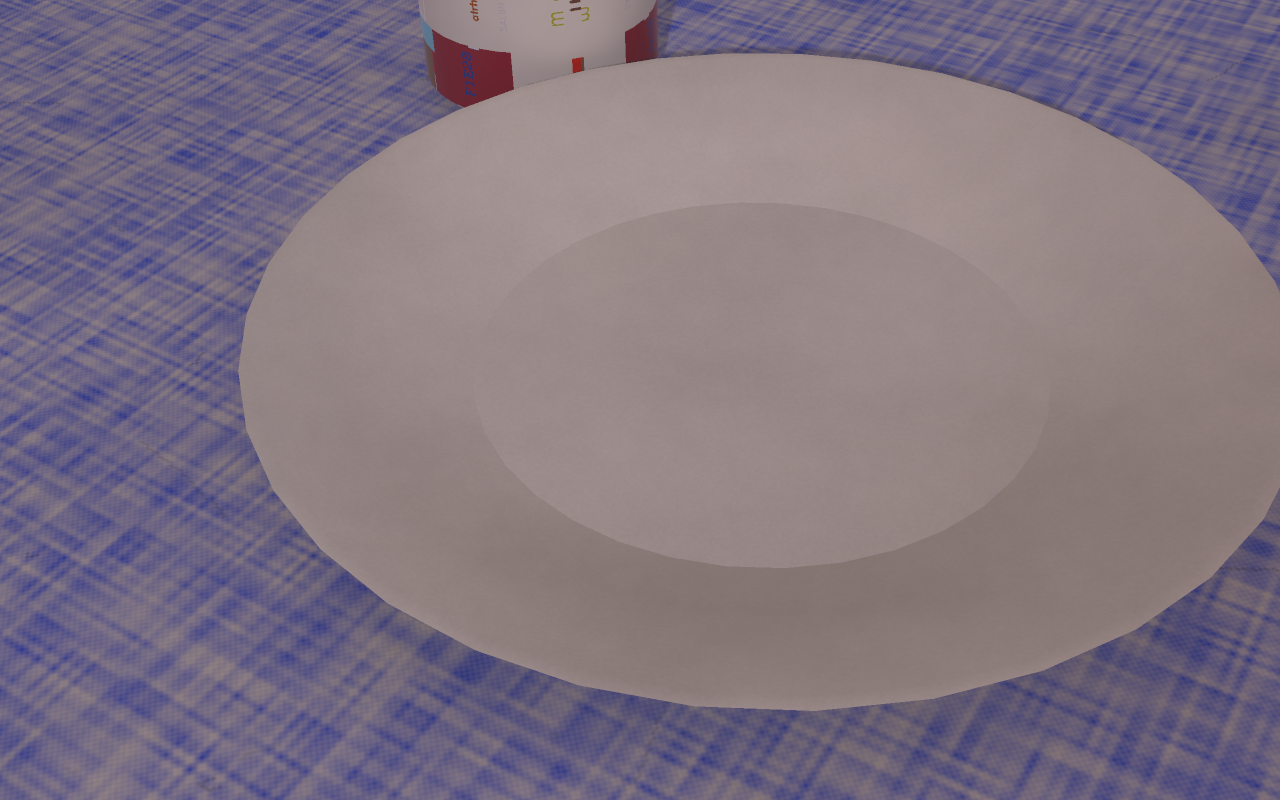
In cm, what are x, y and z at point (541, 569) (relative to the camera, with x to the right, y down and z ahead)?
(-1.8, 3.2, 28.4)

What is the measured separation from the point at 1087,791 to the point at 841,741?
0.137 feet

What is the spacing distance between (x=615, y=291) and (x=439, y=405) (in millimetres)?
57

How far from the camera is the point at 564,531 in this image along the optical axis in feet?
0.981

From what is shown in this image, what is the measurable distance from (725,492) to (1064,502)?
0.218 feet

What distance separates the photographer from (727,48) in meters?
0.461

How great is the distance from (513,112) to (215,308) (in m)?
0.092

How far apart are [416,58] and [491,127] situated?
0.268 ft

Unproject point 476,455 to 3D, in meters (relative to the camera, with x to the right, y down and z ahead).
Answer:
(-0.034, 0.011, 0.316)

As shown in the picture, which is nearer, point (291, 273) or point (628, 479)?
point (628, 479)

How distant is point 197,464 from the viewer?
0.325m

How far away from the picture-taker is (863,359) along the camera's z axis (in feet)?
1.115

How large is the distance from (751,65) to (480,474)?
0.158 m

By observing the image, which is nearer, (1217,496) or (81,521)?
(1217,496)

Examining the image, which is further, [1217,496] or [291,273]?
[291,273]

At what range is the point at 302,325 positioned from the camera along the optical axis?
33.2 cm

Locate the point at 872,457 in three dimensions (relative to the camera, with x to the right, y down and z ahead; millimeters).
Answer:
(48, 12, 315)

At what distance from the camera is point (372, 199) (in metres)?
0.368

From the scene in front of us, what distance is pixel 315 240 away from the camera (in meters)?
0.353

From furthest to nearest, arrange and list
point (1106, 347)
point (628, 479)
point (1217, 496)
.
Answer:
point (1106, 347), point (628, 479), point (1217, 496)

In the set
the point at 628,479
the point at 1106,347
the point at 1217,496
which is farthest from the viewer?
the point at 1106,347

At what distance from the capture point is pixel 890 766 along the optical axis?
262 mm

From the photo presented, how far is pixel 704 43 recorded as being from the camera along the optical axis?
1.521ft
